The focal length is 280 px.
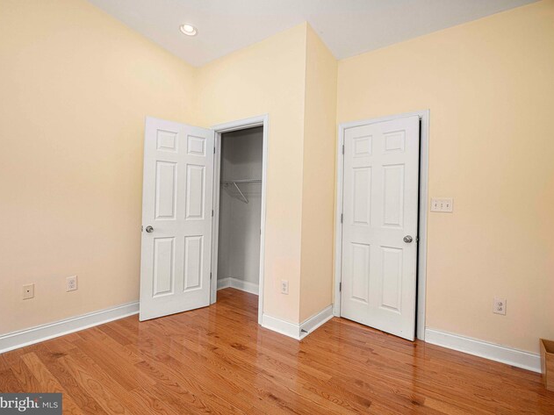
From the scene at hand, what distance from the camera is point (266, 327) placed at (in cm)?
270

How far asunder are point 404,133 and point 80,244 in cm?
316

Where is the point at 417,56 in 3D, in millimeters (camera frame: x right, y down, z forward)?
(1314, -1413, 2621)

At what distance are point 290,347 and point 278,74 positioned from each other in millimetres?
2489

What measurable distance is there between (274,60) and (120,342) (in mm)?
2900

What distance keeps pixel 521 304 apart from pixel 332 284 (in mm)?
1565

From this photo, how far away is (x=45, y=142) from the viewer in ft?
7.59

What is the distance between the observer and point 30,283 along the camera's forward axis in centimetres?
226

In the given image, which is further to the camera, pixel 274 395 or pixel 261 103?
pixel 261 103

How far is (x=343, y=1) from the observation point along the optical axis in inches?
89.5

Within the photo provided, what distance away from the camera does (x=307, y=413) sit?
1.58 m

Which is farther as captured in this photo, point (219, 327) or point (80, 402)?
point (219, 327)

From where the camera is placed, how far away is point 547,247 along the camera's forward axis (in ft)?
6.81

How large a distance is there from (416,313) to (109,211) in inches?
121

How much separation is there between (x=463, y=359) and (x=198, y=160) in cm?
304

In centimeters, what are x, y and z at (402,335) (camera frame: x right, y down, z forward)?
(115, 117, 256)

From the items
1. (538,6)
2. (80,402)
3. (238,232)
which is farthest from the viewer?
(238,232)

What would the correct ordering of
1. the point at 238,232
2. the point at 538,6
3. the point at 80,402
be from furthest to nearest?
1. the point at 238,232
2. the point at 538,6
3. the point at 80,402

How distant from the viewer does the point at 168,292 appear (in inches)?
114

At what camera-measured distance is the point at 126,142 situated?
113 inches

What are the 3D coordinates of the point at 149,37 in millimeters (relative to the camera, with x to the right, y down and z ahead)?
(-1350, -1806, 2959)

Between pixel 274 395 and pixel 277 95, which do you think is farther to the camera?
pixel 277 95

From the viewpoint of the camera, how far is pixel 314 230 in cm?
274
